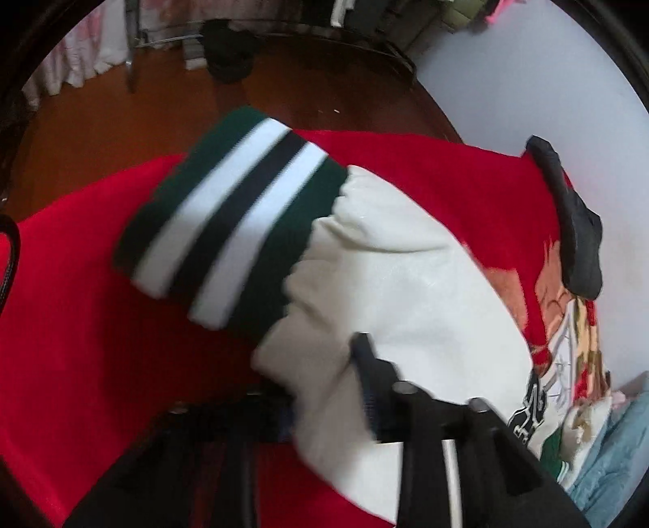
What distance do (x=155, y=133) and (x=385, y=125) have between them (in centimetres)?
81.5

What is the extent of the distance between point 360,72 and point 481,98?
59.2 cm

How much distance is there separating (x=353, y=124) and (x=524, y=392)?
2.910 feet

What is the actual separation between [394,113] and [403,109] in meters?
0.084

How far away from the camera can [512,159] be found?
29.2cm

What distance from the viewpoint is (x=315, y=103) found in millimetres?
715

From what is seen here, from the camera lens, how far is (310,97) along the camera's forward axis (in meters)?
0.716

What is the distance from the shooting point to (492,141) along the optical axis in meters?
0.812

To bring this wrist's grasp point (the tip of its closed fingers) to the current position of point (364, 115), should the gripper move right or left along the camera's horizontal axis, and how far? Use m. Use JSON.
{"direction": "right", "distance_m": 0.142}

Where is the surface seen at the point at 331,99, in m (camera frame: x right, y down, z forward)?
(0.013, -0.670, 0.746)

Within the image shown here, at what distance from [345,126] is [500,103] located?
0.752m

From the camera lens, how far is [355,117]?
2.489 feet

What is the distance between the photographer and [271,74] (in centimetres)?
68.9

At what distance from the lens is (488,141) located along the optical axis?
32.68 inches

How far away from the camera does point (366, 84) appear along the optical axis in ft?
2.780

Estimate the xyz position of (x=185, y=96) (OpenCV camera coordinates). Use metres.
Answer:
(-0.486, -0.620, 0.561)

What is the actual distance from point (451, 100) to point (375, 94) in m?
0.423

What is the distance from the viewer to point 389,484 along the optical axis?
0.091 metres

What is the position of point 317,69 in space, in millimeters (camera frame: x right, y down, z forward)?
(-44, -893, 772)

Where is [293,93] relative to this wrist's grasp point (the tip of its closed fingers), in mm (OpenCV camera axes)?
(-124, -698, 566)
